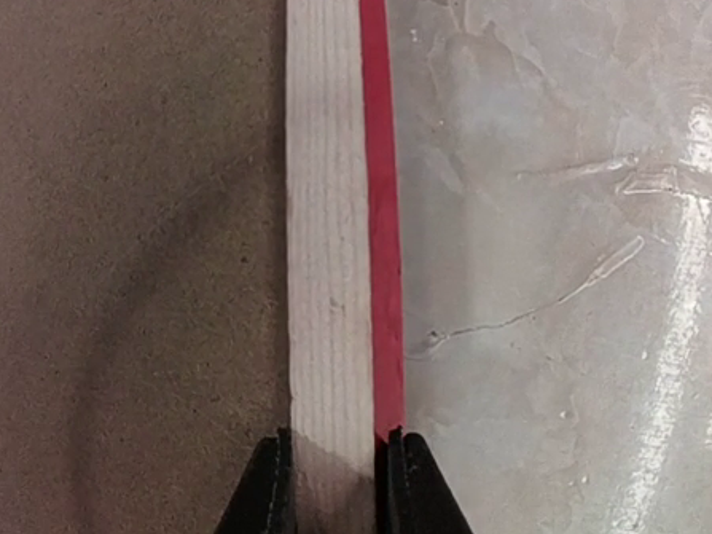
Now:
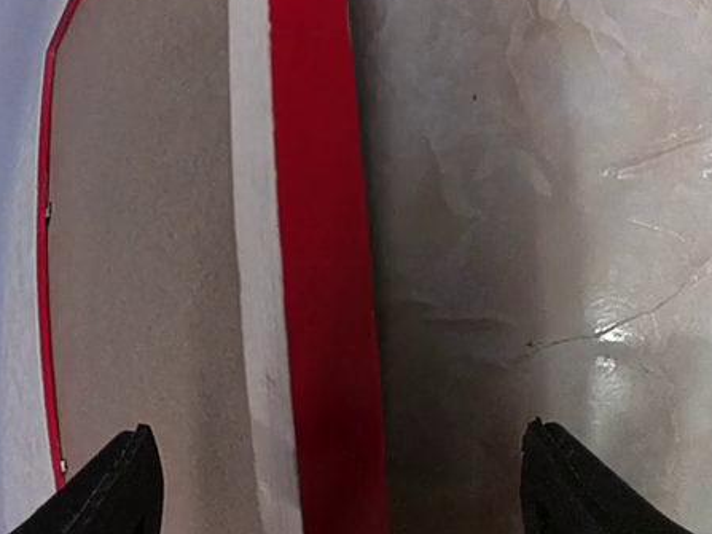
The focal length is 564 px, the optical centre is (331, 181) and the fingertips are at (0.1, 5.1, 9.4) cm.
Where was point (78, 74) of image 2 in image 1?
out of view
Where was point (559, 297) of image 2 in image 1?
[465, 288]
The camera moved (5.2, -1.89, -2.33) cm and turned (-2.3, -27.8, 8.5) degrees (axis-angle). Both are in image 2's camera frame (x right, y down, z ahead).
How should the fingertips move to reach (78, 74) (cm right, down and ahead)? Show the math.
Match in image 1: out of view, so can't triangulate
Depth ≈ 28.8 cm
Right of the camera ≈ -14.0 cm
Down from the camera ≈ -6.0 cm
Offset = (right, down, depth) − fingertips = (-14.0, -6.0, 28.8) − (0.1, 5.1, 9.4) = (-14.1, -11.1, 19.4) cm
If I closed now, would that point be between the fingertips? no
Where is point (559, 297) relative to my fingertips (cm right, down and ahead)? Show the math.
Match in image 1: (465, 288)
Lens distortion: large, but it has little effect on this depth
Without the rotation = (465, 288) rotated by (2.3, 27.8, -8.5) degrees = (840, 241)
Shift in x = 840 − 559 = 281 px
Pixels from centre = 840 − 331 = 509 px
Depth = (focal length × move right − pixels from centre × move ahead) ÷ shift = (564 × 5.2 − 509 × (-2.33)) ÷ 281 = (2932.8 − (-1185.97)) ÷ 281 = 4118.77 ÷ 281 = 14.7 cm
Right of the camera ≈ 6.4 cm
Down from the camera ≈ 3.2 cm
Offset = (right, down, depth) − fingertips = (6.4, 3.2, 14.7) − (0.1, 5.1, 9.4) = (6.3, -1.9, 5.3) cm
If I closed now, would that point be between the fingertips? no
